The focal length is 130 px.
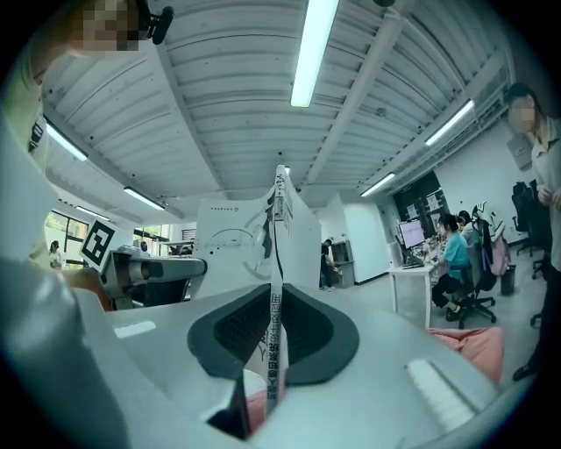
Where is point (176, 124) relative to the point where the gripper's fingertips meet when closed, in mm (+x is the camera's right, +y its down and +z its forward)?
(-1337, -1351, 1205)

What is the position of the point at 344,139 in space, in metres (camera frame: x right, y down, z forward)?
(1.207, -1.450, 2.018)

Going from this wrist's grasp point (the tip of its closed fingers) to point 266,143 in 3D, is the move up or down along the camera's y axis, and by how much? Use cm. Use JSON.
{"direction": "up", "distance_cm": 131.5}

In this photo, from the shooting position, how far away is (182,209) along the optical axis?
380.6cm

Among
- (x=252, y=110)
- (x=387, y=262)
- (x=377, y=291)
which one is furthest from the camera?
(x=387, y=262)

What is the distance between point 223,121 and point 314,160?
5.994 feet

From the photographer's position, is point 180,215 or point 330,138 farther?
point 180,215

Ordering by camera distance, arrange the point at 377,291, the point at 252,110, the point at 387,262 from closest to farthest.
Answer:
the point at 252,110
the point at 377,291
the point at 387,262

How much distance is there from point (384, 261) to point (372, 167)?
288.7 centimetres

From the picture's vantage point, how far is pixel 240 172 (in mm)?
2619

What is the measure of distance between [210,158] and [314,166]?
6.582 ft

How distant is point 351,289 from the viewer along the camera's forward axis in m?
3.028

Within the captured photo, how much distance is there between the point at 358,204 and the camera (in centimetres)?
388.3

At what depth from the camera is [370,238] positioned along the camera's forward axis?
362.1 cm

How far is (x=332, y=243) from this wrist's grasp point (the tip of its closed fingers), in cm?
479.8

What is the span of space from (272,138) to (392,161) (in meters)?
3.018

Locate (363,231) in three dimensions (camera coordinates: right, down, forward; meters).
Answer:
(2.659, 0.304, 3.659)

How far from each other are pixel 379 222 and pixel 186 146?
541.7 centimetres

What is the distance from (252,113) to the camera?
1.439m

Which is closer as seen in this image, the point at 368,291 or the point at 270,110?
the point at 270,110

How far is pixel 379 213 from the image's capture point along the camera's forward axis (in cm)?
390.9

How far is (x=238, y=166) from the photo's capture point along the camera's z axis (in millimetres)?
2434

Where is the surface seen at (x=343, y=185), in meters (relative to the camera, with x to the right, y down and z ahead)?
(1.960, -1.048, 3.613)

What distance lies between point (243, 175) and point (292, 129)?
4.678 feet

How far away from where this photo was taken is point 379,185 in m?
2.801

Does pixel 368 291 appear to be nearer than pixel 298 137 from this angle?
No

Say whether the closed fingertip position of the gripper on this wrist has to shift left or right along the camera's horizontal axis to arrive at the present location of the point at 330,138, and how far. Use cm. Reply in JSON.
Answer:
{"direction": "right", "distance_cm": 87.2}
